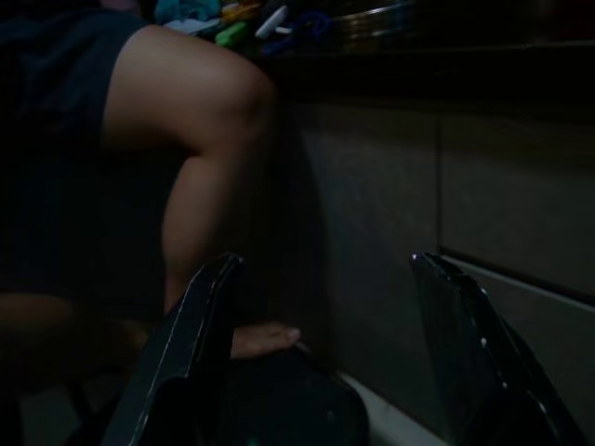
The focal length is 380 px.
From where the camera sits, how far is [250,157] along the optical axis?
486 mm

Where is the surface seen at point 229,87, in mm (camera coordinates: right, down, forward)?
(-87, -154, 451)

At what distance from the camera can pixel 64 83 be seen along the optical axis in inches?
18.76

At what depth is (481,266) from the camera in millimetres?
446

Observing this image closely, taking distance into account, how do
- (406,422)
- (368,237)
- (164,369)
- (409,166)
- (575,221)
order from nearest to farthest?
(164,369)
(575,221)
(409,166)
(368,237)
(406,422)

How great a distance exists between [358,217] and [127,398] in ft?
1.648

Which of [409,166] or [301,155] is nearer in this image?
[409,166]

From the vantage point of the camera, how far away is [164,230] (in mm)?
522

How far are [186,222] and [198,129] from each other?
0.400 feet

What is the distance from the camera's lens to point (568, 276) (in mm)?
378

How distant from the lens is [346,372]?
35.60 inches

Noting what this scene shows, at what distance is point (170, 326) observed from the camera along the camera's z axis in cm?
7.7

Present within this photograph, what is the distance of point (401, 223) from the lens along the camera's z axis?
49.9 cm

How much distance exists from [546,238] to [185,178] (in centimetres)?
42.0

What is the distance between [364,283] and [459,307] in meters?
0.564

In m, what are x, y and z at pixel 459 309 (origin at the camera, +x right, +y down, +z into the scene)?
(0.034, 0.020, 0.082)

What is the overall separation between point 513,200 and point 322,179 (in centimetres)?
26.3

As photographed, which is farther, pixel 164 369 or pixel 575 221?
pixel 575 221

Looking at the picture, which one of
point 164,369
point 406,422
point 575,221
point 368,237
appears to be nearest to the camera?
point 164,369

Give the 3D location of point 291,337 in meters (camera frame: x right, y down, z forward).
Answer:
(-0.018, 0.206, 0.642)

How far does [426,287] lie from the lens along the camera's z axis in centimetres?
10.5

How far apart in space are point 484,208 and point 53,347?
50.0 cm

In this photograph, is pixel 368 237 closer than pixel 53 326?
No
